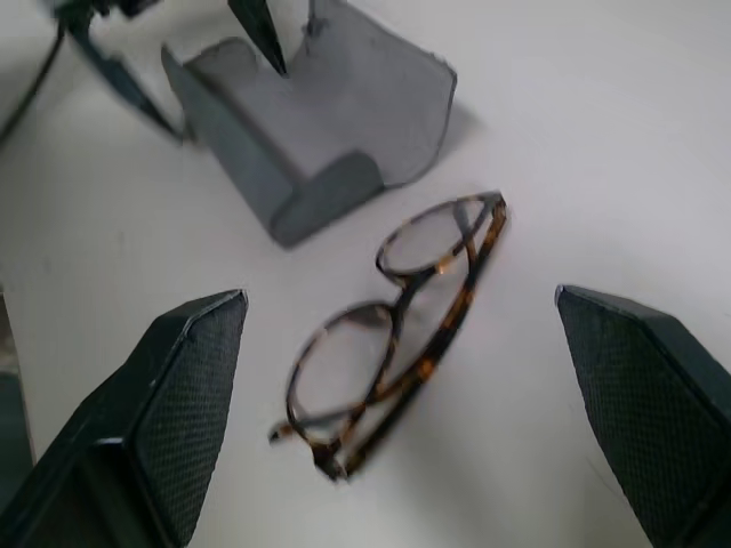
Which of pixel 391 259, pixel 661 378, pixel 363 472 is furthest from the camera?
pixel 391 259

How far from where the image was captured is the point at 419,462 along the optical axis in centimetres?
14.6

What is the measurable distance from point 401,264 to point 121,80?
0.625 ft

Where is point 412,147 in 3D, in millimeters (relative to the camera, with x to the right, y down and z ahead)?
(27, -65, 237)

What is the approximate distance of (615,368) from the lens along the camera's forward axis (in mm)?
78

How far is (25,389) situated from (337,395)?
13.4 cm

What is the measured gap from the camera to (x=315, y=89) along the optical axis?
0.919 feet

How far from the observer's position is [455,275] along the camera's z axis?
187mm

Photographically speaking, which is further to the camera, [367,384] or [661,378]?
[367,384]

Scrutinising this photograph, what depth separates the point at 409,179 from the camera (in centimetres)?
22.4

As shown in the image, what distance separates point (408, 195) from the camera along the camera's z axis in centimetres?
21.8

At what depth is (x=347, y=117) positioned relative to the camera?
0.26 meters

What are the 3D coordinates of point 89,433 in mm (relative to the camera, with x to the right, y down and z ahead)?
(-34, 20, 55)

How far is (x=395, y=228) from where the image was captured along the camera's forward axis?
0.678ft

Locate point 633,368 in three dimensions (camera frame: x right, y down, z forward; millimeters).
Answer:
(44, 16, 72)

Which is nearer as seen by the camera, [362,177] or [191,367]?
[191,367]

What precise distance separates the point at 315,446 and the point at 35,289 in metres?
0.17

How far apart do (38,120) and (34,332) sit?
177mm

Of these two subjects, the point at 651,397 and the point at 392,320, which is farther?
the point at 392,320

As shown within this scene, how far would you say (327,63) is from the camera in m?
0.28

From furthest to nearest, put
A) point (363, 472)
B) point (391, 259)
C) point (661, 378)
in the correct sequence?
point (391, 259)
point (363, 472)
point (661, 378)

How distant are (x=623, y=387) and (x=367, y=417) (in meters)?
0.10

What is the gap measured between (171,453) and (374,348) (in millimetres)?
114
